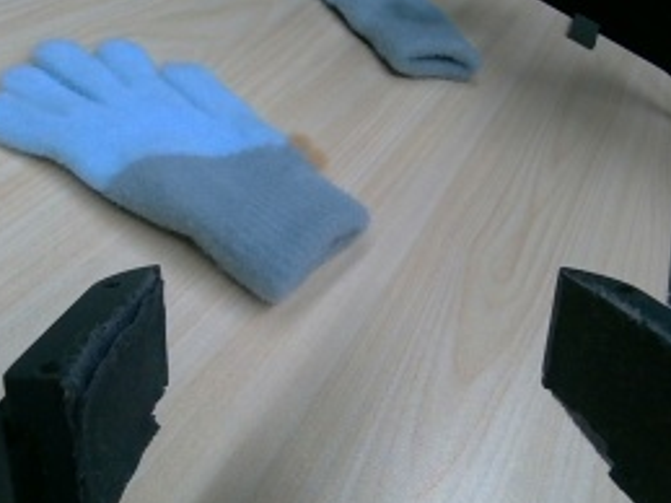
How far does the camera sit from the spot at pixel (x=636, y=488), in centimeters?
8.0 cm.

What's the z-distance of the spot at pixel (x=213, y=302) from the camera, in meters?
0.169 m.

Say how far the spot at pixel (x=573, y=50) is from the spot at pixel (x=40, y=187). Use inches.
13.9 in.

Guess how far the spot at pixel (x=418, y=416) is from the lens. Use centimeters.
16.8 cm.

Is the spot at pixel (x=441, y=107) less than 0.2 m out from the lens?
No.

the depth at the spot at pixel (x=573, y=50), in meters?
0.390 m.

